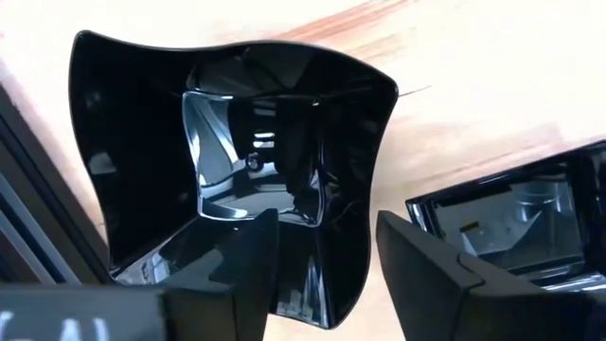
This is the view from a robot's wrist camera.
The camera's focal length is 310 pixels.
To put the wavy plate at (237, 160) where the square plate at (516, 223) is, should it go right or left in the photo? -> right
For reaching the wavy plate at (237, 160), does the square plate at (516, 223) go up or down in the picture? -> up
